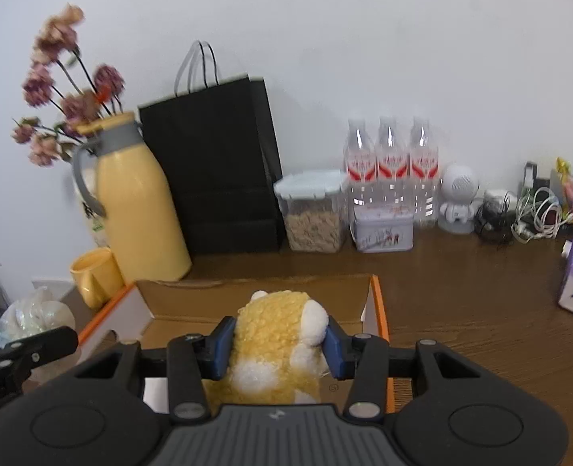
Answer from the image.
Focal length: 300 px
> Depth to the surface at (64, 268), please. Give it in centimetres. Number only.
90.4
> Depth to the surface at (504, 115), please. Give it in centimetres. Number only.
46.8
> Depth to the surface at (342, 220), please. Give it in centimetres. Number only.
51.8
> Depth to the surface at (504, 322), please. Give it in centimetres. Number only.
29.5
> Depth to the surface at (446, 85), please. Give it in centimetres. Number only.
47.8
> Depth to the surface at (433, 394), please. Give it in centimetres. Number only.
5.6
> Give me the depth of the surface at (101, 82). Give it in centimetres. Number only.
40.3
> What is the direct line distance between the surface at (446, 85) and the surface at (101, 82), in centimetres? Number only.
64.7
